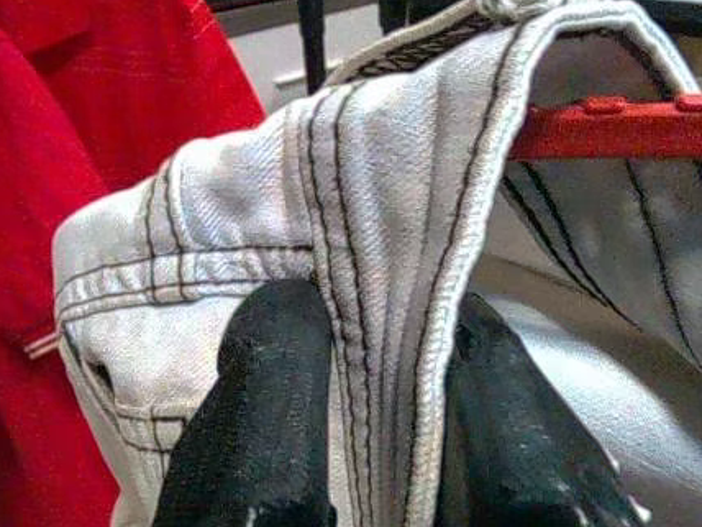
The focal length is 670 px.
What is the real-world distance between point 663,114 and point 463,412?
0.039 m

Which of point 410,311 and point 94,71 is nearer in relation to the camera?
point 410,311

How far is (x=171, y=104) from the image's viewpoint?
1.526ft

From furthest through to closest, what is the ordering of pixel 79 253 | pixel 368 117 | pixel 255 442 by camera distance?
1. pixel 79 253
2. pixel 368 117
3. pixel 255 442

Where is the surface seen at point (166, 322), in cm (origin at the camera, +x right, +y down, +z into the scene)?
(-3.2, 1.0, 11.3)

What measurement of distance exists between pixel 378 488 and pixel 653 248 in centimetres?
4.9

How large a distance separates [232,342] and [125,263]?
53 mm

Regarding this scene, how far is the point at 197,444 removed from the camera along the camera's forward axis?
64 millimetres

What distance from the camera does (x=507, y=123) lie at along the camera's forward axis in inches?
2.95

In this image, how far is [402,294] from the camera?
0.274ft

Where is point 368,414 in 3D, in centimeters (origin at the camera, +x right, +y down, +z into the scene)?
(0.2, 2.0, 8.6)

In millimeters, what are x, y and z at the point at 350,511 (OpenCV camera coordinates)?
(0, 34, 92)

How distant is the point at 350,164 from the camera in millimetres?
90

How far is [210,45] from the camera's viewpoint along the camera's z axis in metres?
0.447

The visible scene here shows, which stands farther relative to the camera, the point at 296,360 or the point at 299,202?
the point at 299,202

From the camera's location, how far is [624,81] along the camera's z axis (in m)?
0.083

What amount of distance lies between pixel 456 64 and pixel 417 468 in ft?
0.150

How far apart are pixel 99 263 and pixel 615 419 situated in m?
0.093

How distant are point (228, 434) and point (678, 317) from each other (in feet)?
0.209

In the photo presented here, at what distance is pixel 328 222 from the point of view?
94mm

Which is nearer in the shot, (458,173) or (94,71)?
(458,173)

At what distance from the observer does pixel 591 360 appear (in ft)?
0.339

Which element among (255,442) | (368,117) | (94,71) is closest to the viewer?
(255,442)
